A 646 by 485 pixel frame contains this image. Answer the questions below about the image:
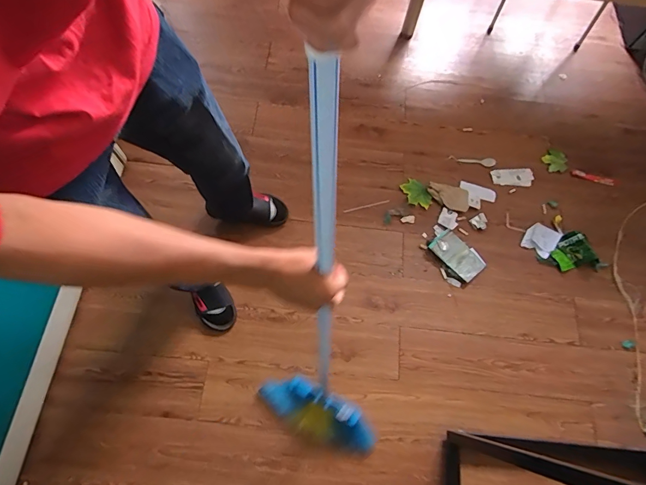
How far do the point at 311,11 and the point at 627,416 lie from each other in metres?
1.487

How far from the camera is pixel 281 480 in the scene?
1.069 meters

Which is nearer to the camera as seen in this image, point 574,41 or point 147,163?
point 147,163

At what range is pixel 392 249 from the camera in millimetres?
1325

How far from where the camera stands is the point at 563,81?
1.646 m

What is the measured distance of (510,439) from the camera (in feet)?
3.665

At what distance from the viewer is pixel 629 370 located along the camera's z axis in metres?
1.201

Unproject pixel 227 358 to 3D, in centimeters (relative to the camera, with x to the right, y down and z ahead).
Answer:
(-30.3, 36.7, 117.4)

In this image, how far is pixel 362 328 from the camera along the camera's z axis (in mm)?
1229

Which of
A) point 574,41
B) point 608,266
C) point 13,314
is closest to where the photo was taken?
point 13,314

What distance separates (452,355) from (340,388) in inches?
14.90

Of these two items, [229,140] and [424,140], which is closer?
[229,140]

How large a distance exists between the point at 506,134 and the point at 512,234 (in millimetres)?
419

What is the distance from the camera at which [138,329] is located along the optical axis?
1.188m

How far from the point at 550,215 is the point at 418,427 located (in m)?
0.913

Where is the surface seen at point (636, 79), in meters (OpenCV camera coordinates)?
(1.377, -0.714, 1.654)

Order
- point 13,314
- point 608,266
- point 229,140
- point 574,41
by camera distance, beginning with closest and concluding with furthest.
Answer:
1. point 229,140
2. point 13,314
3. point 608,266
4. point 574,41

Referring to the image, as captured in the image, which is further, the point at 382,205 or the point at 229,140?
the point at 382,205

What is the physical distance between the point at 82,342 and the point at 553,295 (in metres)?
1.554

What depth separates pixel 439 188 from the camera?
1.420 m

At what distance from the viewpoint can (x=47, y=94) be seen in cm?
37.9

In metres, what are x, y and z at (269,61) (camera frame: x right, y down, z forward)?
(-0.237, -0.802, 1.657)

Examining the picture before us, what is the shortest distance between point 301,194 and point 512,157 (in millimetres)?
844
